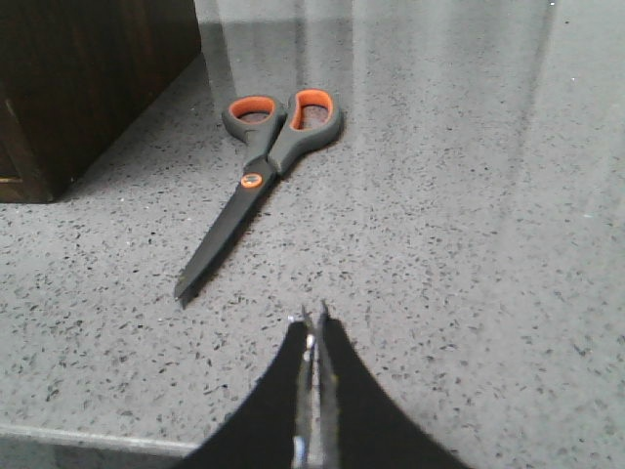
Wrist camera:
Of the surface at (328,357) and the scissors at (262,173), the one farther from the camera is the scissors at (262,173).
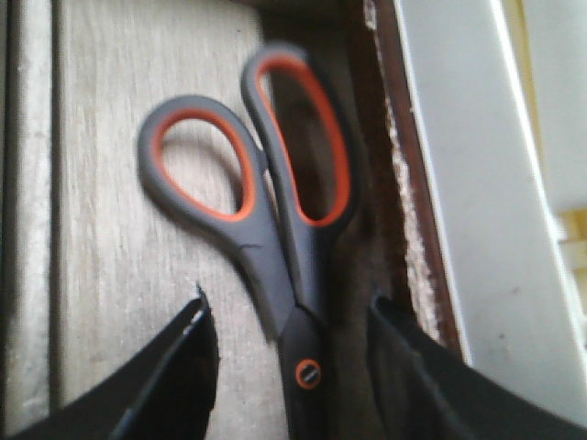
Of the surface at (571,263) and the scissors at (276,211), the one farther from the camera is the scissors at (276,211).
